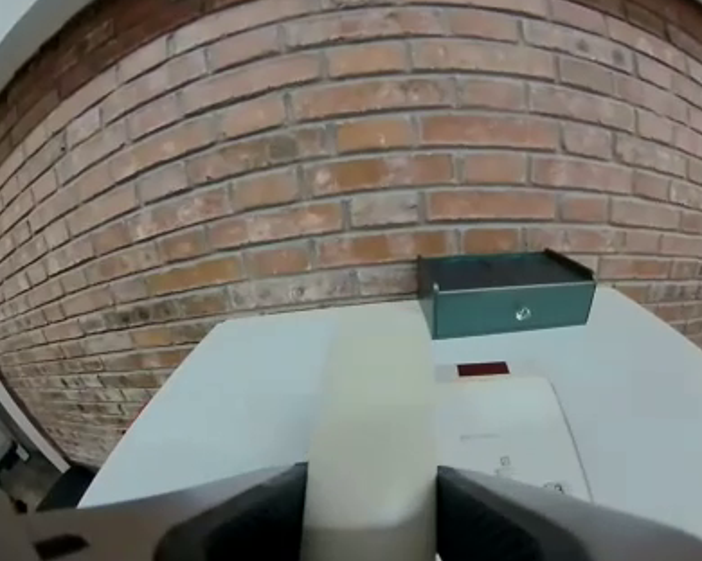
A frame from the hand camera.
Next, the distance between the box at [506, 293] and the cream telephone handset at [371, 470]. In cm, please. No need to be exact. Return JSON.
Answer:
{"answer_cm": 31}
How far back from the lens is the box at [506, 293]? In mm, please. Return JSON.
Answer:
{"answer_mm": 317}
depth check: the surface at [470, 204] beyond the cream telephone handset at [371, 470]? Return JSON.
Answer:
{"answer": true}
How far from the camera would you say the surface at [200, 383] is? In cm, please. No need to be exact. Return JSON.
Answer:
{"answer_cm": 33}
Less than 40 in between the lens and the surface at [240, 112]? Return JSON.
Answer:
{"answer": true}
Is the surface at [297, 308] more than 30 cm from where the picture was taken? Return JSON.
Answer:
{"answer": true}
